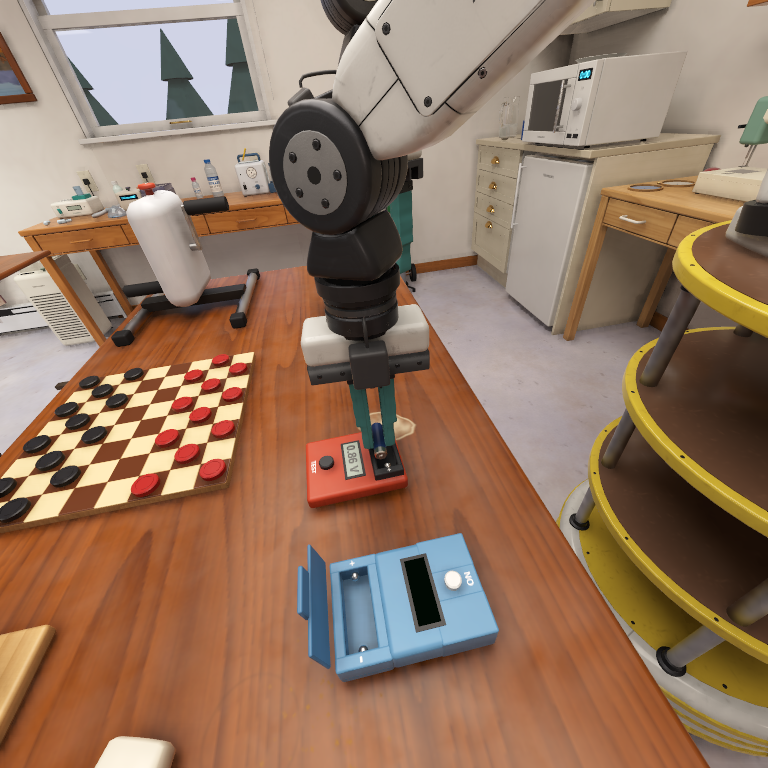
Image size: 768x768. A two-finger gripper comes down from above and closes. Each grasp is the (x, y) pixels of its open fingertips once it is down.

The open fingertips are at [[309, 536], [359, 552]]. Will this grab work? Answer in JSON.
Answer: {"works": false, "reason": "misses"}

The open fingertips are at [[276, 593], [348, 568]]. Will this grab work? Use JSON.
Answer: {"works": true}

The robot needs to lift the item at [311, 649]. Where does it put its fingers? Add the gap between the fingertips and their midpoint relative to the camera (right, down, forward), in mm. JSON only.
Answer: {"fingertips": [[291, 610], [335, 599]], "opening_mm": 33, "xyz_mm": [-53, 168, 262]}

